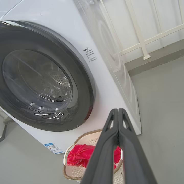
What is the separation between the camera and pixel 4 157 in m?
1.277

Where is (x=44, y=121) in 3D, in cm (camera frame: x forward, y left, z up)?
(62.6, 21.7, -13.6)

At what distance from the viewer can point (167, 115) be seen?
1.983 ft

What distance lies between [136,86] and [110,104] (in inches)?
21.70

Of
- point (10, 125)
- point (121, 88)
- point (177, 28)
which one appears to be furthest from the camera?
point (10, 125)

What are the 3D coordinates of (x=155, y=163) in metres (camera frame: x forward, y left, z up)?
(0.455, -0.246, -0.284)

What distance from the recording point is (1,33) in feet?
1.437

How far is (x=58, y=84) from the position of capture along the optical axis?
58.0 cm

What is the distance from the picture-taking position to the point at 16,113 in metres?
0.634

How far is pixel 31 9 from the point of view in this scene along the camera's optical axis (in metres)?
0.407

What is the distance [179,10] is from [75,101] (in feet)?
3.875

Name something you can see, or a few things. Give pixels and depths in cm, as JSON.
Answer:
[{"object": "basket", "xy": [73, 174], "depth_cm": 54.2}, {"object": "white railing", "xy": [142, 46], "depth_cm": 111.6}]

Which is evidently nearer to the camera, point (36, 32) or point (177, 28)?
point (36, 32)

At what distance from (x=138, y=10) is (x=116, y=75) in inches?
34.67

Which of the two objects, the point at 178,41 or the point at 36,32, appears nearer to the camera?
the point at 36,32

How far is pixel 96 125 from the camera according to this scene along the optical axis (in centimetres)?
61.6

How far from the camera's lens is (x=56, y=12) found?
39.3 centimetres

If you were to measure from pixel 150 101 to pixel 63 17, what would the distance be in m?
0.652
